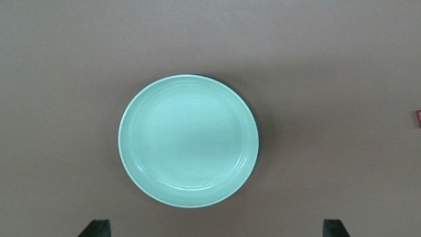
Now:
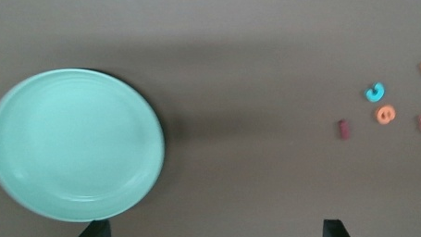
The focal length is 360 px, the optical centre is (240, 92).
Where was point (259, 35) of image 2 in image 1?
[338, 36]
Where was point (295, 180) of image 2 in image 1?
[378, 168]
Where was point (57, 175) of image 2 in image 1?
[169, 168]
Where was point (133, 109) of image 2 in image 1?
[232, 108]
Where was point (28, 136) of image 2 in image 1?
[146, 134]
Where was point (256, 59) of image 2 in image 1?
[336, 58]
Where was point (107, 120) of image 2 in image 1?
[210, 118]
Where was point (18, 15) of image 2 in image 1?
[138, 34]
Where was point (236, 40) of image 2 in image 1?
[317, 42]
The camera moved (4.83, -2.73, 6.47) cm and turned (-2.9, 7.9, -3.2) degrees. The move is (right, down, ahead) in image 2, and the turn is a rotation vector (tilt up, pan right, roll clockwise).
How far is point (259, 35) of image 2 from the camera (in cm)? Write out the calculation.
Same point in image 1: (338, 36)
Lens distortion: small
With the camera's turn undone = (338, 36) rotated by (2.9, -7.9, 3.2) degrees = (290, 23)
Parallax in x = 290 - 259 = 31 px
Pixels from centre = 290 - 240 = 50 px
Depth = (focal length * move right - pixels from centre * move ahead) / parallax = (360 * 4.83 - 50 * 6.47) / 31 = (1738.8 - 323.5) / 31 = 1415.3 / 31 = 45.7 cm
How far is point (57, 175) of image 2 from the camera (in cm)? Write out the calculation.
Same point in image 1: (169, 168)
Lens distortion: small
With the camera's turn undone = (169, 168) rotated by (2.9, -7.9, 3.2) degrees = (113, 146)
Parallax in x = 113 - 57 = 56 px
Pixels from centre = 113 - 240 = -127 px
Depth = (focal length * move right - pixels from centre * move ahead) / parallax = (360 * 4.83 - (-127) * 6.47) / 56 = (1738.8 - (-821.69)) / 56 = 2560.49 / 56 = 45.7 cm
